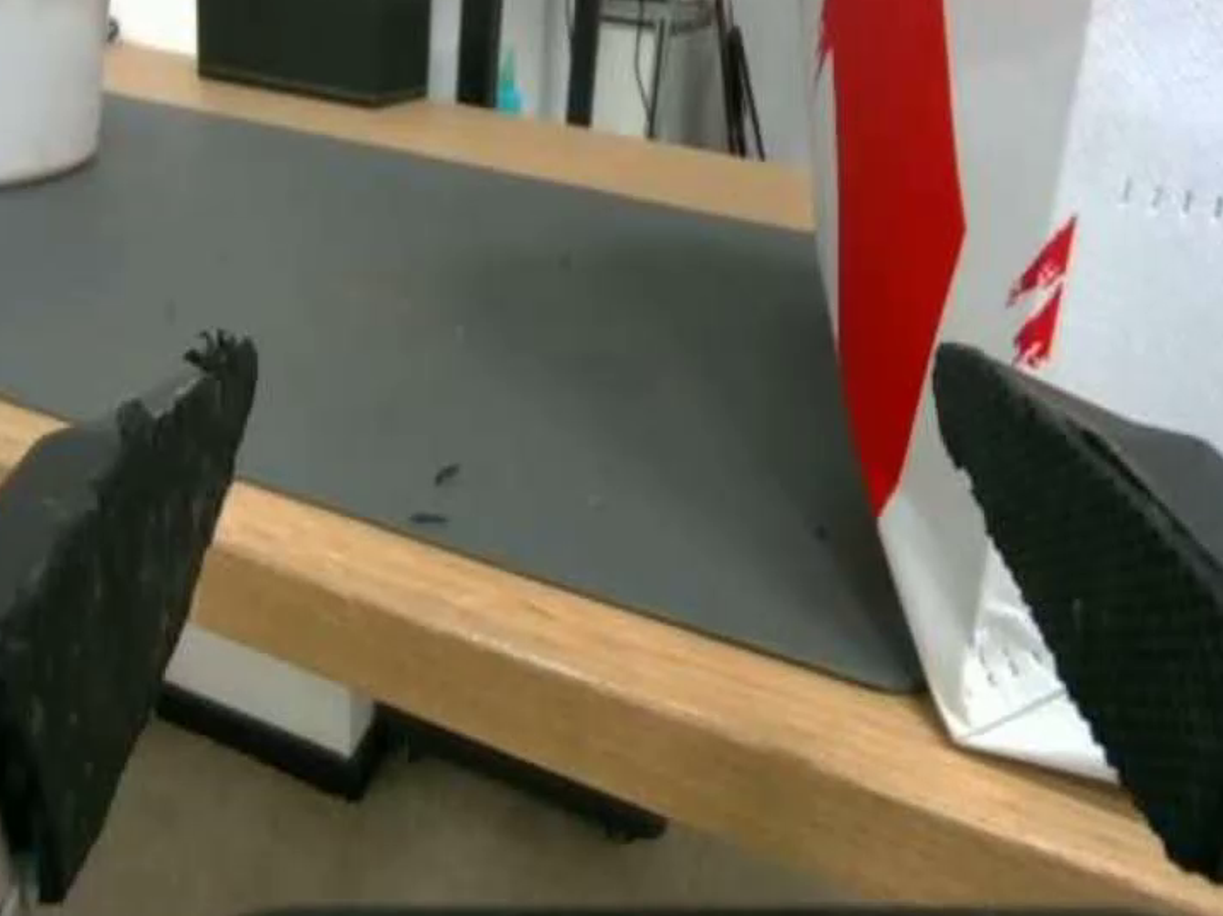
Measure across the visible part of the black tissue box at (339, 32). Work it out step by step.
True span ≈ 22.7 cm
Opposite edges: (198, 16), (427, 42)
Span in pixels = √((427 − 198)² + (42 − 16)²) = 230 px
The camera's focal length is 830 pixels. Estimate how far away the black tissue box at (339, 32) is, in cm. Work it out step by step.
Depth = focal length × true span ÷ span in pixels = 830 × 22.7 ÷ 230 = 81.9 cm
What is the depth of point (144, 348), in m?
0.315
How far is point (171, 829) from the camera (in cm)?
117.8
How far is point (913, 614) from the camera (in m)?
0.193
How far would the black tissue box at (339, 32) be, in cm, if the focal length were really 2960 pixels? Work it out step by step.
Depth = focal length × true span ÷ span in pixels = 2960 × 22.7 ÷ 230 = 292.1 cm
